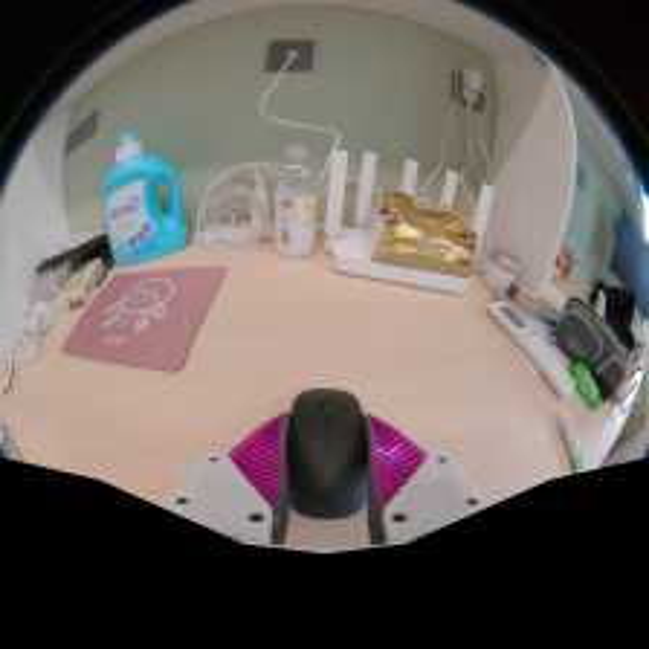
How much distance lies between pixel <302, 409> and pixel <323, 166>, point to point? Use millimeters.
458
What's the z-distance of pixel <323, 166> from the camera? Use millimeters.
429
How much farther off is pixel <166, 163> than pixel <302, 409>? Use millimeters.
179
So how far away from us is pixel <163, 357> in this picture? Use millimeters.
235
